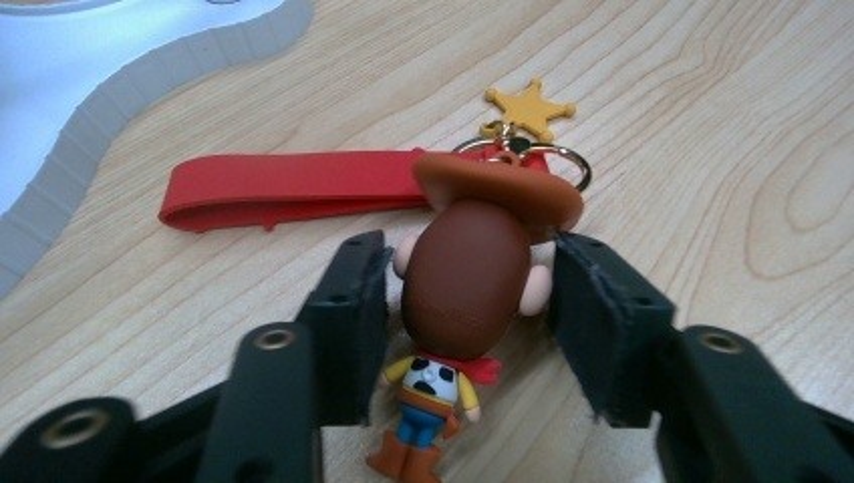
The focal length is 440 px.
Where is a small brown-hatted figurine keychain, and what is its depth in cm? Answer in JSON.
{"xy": [502, 204], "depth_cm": 8.8}
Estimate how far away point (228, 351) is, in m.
0.11
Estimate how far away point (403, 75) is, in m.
0.16
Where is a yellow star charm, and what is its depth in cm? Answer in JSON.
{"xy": [528, 111], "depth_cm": 14.5}
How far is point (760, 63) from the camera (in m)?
0.16
